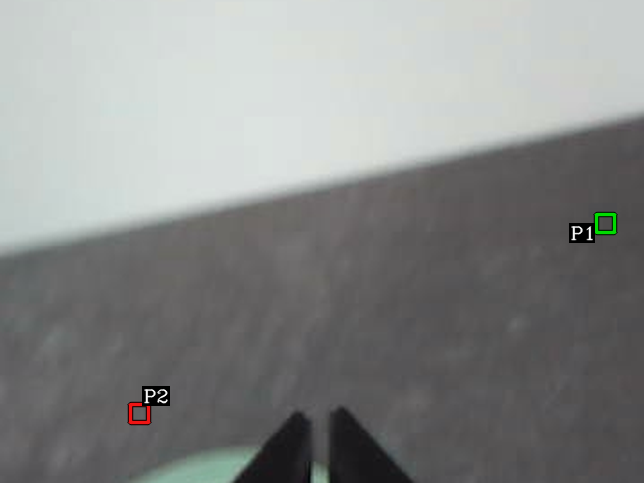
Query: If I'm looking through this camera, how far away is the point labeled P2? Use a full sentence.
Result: In camera coordinates, the point labeled P2 has a depth of 58.2 cm.
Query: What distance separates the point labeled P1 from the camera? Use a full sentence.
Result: Along the camera's viewing axis, the point labeled P1 is 60.0 cm out.
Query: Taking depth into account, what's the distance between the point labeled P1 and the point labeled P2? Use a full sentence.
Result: The distance from the point labeled P1 to the point labeled P2 is 36.8 cm.
